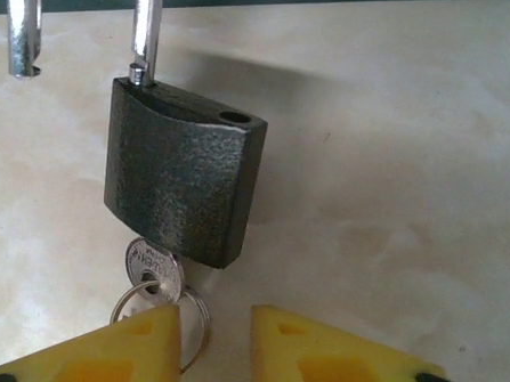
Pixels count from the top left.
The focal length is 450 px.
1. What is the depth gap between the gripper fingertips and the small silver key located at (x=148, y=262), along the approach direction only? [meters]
Approximately 0.012 meters.
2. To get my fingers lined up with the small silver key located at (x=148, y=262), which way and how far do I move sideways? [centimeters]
1.5 centimeters to the left to line up with the small silver key located at (x=148, y=262).
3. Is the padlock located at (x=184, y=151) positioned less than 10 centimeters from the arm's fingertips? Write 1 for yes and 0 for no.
1
